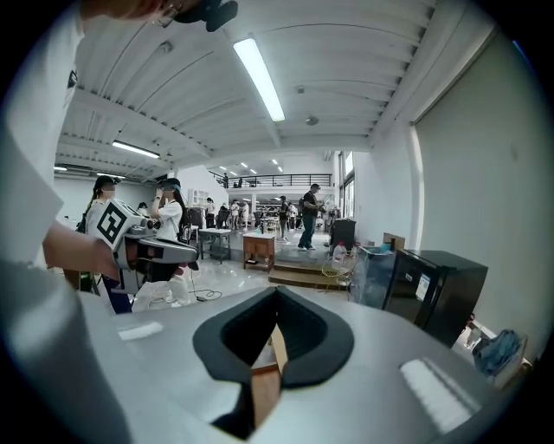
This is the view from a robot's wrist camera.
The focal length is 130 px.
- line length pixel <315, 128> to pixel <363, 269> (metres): 2.52
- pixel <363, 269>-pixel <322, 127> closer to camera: pixel <363, 269>
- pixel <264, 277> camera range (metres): 2.42
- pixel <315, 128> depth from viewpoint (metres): 2.14
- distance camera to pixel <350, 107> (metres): 1.45
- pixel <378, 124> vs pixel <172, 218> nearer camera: pixel <172, 218>
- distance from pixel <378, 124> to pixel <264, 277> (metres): 3.47
